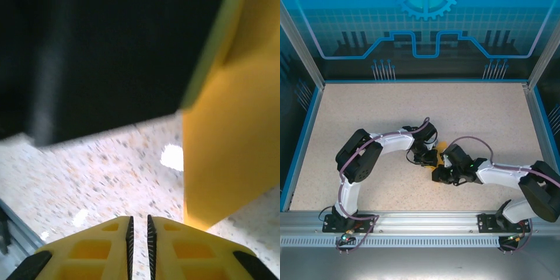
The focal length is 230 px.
Operator: For the paper located at column 259, row 116, what's the left/right correction for the gripper?
Robot: 4.2 centimetres to the right
Operator: End effector frame, image vertical: up or down toward the paper located at column 259, row 116?
Robot: Up
Operator: what is distance of the paper located at column 259, row 116 to the camera
Robot: About 8.1 centimetres
